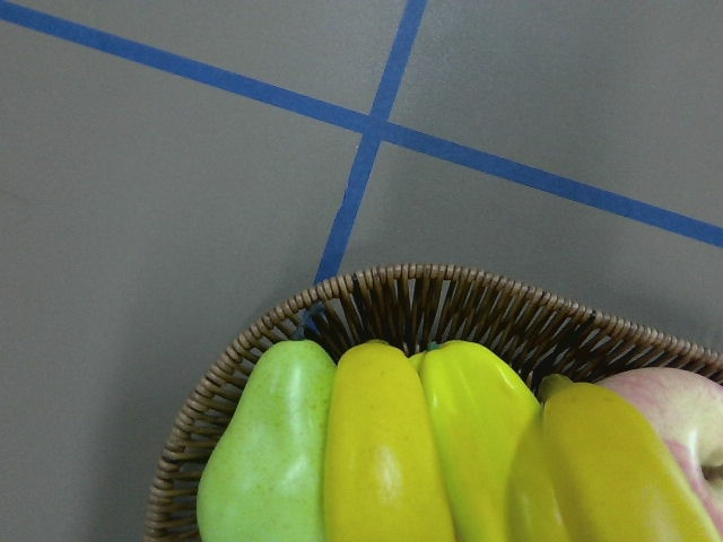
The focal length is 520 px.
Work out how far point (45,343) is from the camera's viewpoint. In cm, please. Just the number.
25.9
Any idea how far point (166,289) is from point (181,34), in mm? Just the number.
132
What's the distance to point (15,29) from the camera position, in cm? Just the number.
26.7
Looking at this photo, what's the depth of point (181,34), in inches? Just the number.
10.6
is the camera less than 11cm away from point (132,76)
No.
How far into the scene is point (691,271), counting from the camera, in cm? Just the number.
26.6
